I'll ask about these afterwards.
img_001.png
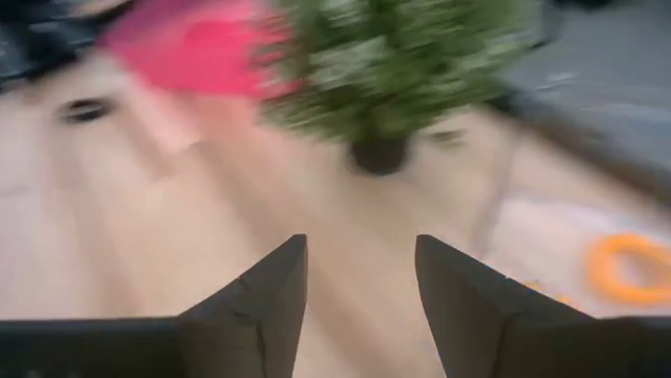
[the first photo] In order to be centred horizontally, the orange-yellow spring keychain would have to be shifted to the left.
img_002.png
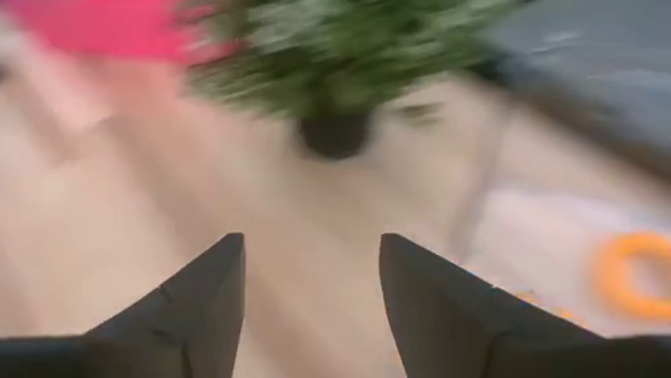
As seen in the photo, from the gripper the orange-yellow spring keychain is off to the right.
